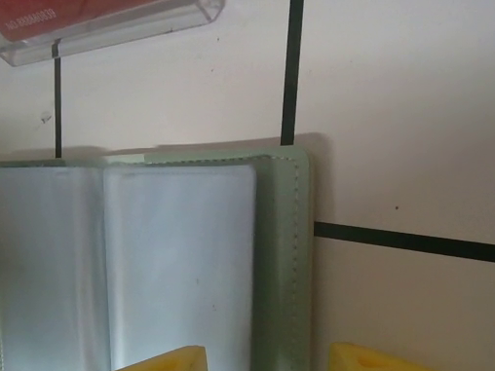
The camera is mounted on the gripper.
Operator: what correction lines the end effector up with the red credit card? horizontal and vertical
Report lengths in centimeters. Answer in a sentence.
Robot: The alignment correction needed for the red credit card in the tool frame is 8.1cm to the left and 7.9cm up.
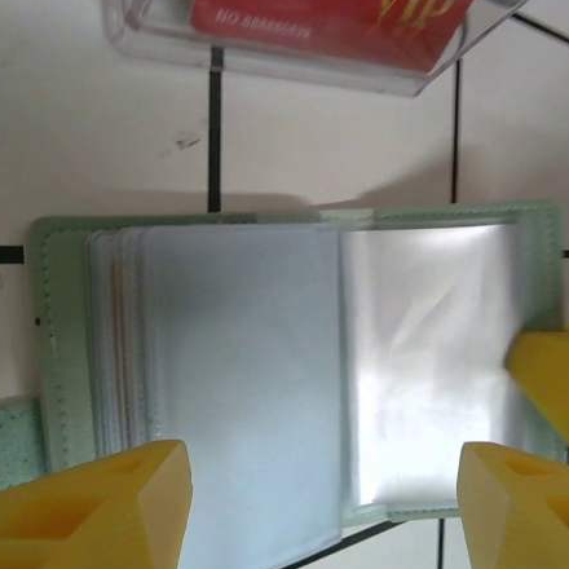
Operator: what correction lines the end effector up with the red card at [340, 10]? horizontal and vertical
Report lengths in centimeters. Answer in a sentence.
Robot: The alignment correction needed for the red card at [340, 10] in the tool frame is 0.4cm to the right and 7.6cm up.
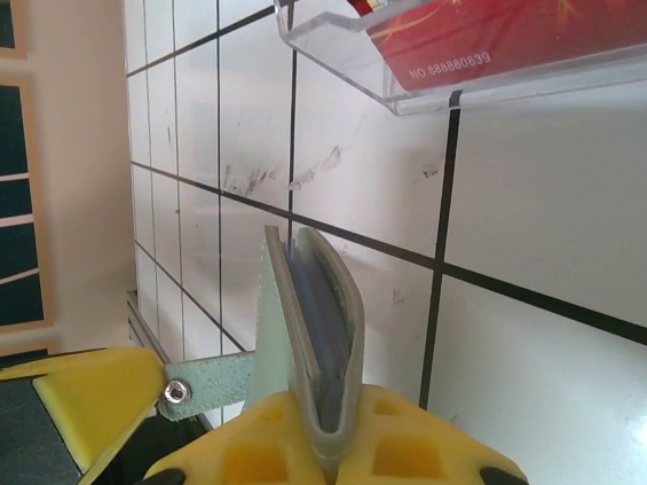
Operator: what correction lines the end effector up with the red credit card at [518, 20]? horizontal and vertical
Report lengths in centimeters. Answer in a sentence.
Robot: The alignment correction needed for the red credit card at [518, 20] in the tool frame is 4.0cm to the right and 7.4cm up.
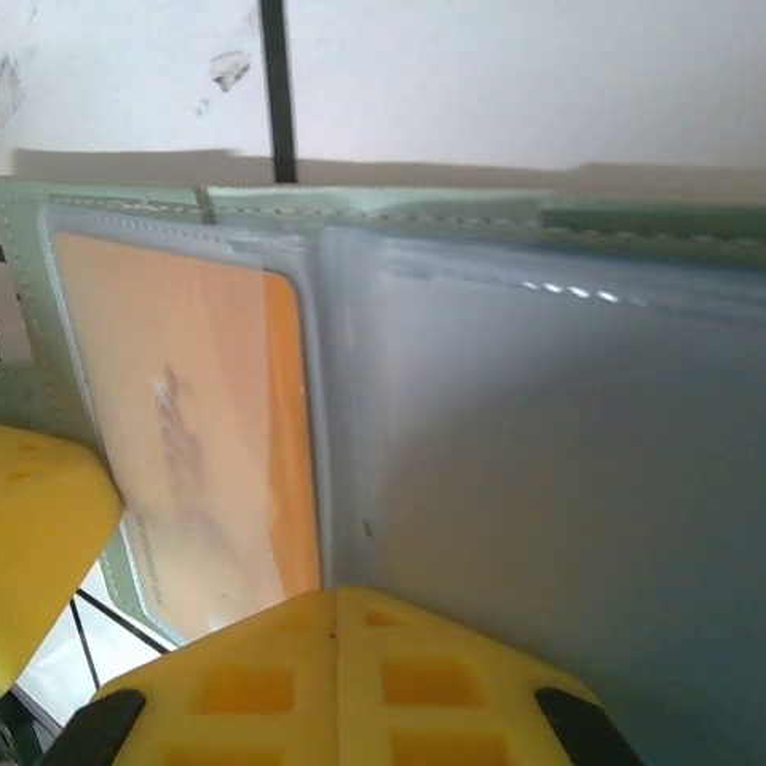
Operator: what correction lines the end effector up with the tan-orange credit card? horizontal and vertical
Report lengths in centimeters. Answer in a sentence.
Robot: The alignment correction needed for the tan-orange credit card in the tool frame is 2.3cm to the left and 3.6cm up.
